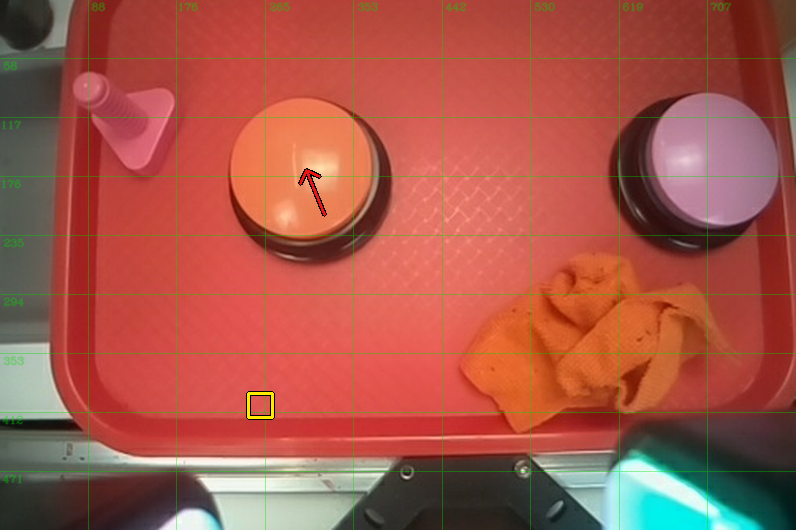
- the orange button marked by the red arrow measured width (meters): 0.08
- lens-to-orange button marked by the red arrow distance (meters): 0.26
